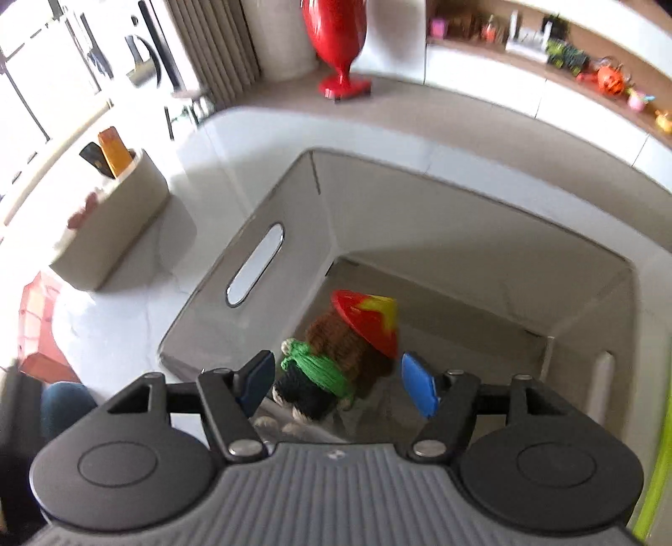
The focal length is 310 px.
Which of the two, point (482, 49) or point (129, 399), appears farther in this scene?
point (482, 49)

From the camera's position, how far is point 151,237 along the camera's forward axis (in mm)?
381

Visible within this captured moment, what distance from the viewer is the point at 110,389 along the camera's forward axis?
0.924ft

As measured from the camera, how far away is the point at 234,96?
1.40 metres

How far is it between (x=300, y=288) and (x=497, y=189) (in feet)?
0.95

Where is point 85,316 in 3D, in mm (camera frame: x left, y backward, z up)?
(368, -333, -45)

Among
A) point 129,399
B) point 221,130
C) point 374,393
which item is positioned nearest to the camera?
point 129,399

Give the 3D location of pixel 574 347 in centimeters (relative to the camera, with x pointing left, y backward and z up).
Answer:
(-24.0, -24.7, -6.4)

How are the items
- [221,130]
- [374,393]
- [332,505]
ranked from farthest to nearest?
[221,130], [374,393], [332,505]

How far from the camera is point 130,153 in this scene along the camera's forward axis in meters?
0.38

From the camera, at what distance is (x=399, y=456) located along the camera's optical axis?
0.06 m

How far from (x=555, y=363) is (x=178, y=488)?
320 millimetres

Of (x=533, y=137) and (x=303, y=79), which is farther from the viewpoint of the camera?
(x=303, y=79)

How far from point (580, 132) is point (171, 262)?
1688 millimetres

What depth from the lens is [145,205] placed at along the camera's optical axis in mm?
404

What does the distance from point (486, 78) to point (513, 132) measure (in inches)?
12.60

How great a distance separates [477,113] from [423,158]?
1095 mm

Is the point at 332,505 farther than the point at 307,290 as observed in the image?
No

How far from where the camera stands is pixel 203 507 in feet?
0.13

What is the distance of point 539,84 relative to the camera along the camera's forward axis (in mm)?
972

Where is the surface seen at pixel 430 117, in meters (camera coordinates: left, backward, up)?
(-0.384, -1.152, 0.720)

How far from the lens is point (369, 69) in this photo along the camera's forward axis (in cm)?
137.2

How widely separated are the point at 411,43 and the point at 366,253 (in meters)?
1.46
